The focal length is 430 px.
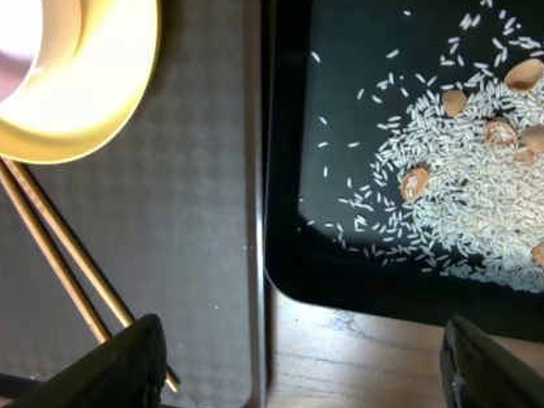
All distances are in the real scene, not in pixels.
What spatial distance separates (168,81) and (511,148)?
19.9 cm

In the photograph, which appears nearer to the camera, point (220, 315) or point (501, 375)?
point (501, 375)

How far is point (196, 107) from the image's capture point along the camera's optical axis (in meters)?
0.258

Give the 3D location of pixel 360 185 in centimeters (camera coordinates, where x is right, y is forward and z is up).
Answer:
(5.2, 24.8, 1.1)

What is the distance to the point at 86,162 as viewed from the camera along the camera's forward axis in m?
0.292

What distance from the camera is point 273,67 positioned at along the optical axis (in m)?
0.210

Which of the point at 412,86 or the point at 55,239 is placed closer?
the point at 412,86

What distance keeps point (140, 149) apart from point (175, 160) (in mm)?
25

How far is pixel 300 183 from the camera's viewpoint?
25.7 centimetres

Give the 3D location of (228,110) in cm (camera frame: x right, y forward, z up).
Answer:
(-2.6, 25.4, 5.6)

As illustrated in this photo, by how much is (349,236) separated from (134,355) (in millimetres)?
191

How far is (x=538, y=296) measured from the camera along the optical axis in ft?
0.789

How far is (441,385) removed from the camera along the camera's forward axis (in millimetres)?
285

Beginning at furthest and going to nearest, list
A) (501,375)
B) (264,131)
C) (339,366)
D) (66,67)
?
1. (339,366)
2. (66,67)
3. (264,131)
4. (501,375)

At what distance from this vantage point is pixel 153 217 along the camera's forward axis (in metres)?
0.293

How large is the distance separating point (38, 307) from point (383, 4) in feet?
1.103

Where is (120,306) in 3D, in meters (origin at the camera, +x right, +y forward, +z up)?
(-0.113, 0.327, -0.077)

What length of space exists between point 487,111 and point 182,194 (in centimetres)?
18.8

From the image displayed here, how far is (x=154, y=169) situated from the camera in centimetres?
28.0

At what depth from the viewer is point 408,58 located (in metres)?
0.217

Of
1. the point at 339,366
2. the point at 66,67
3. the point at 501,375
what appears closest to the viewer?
the point at 501,375

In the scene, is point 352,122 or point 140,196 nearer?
point 352,122

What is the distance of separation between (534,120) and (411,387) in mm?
194
